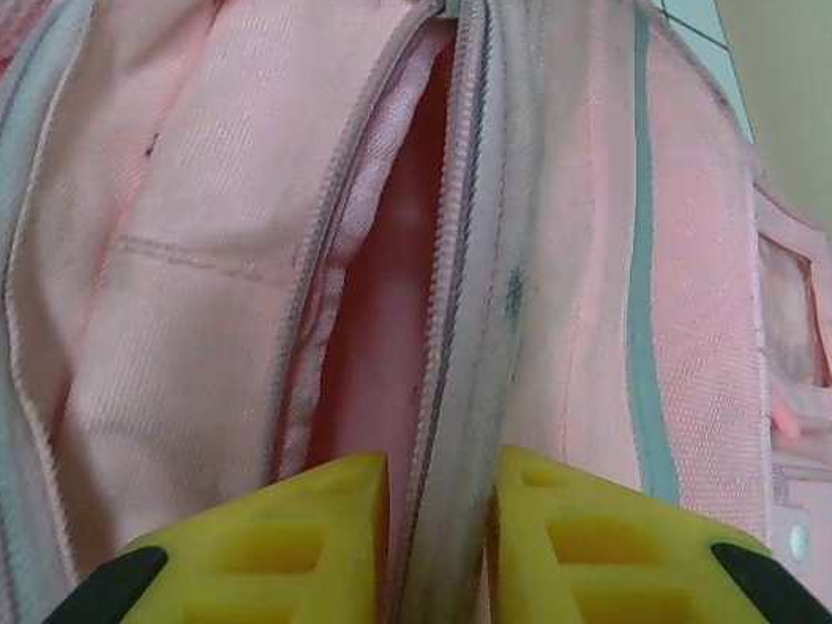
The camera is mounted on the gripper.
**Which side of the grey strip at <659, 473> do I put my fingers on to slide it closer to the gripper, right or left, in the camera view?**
Right

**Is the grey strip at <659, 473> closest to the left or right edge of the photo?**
Right

